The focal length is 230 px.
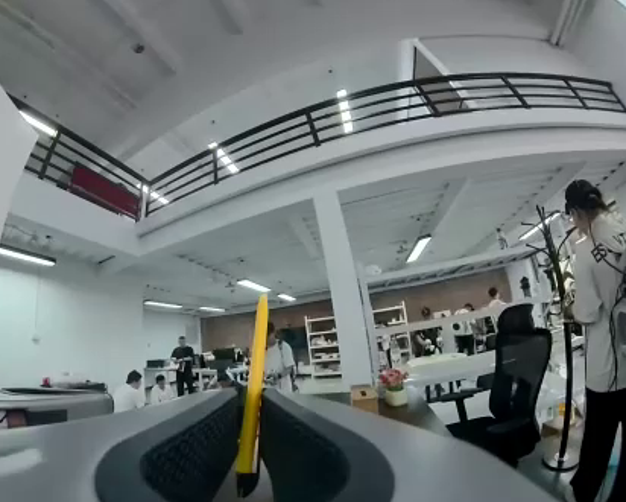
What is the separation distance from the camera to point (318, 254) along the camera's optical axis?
3.529 metres

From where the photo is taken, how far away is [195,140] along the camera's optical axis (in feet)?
15.466

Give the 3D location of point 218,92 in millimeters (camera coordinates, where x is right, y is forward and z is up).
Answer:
(-1241, 2868, 2376)

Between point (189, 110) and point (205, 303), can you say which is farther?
point (205, 303)

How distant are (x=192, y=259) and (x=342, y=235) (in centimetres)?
252.3

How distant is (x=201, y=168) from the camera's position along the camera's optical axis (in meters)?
2.579

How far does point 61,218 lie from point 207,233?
1600 mm

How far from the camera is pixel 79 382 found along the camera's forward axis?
1.570 m

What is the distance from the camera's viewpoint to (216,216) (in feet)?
6.900

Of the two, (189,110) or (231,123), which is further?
(231,123)

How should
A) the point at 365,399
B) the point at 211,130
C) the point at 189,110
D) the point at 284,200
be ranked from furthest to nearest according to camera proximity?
1. the point at 211,130
2. the point at 189,110
3. the point at 284,200
4. the point at 365,399

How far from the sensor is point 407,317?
5.125 meters

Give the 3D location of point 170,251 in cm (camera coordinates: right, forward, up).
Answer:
(-161.9, 230.5, 2.9)

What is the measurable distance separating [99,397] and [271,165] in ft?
7.032

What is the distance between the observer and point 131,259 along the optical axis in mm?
2318

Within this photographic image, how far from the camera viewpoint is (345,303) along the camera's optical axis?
164.8cm

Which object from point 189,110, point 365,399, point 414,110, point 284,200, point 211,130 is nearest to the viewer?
point 365,399

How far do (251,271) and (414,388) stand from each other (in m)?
3.547

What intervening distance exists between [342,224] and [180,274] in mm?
3290

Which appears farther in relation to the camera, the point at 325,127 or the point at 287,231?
the point at 287,231

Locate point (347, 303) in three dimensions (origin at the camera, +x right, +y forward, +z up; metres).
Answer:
(0.253, 1.645, -0.371)

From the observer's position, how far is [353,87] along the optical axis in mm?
4358

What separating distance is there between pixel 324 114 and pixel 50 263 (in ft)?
11.669
